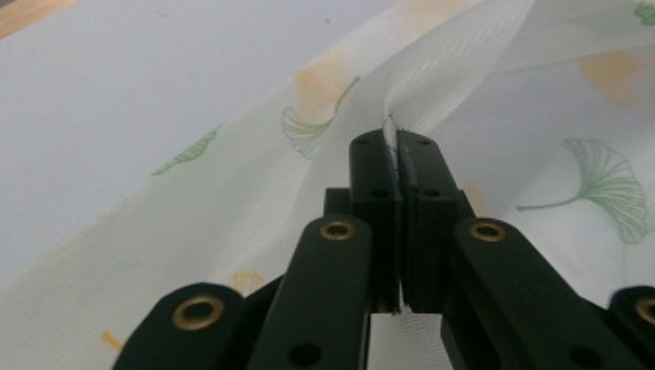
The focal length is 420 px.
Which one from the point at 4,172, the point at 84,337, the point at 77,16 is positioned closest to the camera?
the point at 84,337

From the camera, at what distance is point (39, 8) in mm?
298

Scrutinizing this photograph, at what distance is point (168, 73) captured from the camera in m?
0.238

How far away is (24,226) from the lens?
20.4 centimetres

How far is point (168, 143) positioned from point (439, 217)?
17.0 cm

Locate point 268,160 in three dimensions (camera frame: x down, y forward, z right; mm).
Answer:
(-12, 204, -28)

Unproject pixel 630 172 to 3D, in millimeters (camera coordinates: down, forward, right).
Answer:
(-6, 179, 136)

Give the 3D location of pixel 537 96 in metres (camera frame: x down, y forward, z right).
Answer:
(-0.045, 0.207, 0.107)

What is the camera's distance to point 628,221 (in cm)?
16.8

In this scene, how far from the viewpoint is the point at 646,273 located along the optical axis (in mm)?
158

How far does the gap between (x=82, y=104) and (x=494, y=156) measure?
0.708 ft

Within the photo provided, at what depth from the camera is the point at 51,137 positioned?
226mm

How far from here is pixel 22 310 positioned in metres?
0.185

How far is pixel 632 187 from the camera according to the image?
6.89 inches

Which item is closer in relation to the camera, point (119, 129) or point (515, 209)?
point (515, 209)

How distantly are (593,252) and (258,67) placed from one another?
18.6cm

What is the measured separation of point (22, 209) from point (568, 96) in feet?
0.891

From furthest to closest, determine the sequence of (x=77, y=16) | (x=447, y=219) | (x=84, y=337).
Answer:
(x=77, y=16), (x=84, y=337), (x=447, y=219)

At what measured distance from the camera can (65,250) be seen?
0.643 feet

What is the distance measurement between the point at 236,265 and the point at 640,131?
19.7cm

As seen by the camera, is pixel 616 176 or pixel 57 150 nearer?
pixel 616 176

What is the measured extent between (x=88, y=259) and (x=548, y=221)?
0.200m

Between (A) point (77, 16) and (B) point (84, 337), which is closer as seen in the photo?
(B) point (84, 337)
